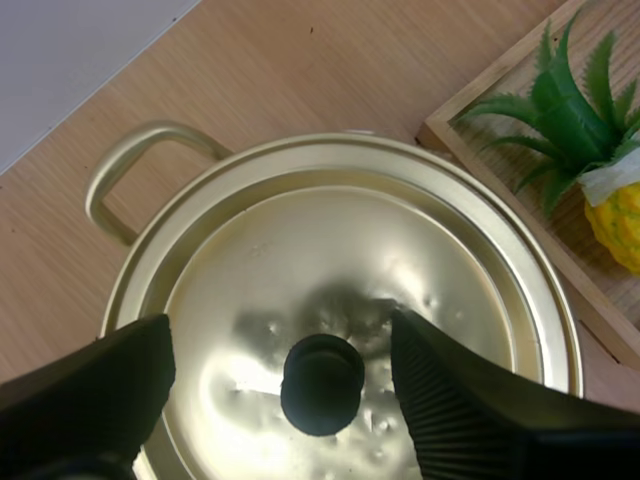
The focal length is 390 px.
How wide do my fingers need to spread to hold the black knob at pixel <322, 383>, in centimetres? 2.3 centimetres
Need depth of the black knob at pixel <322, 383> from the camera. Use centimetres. 11.2 centimetres
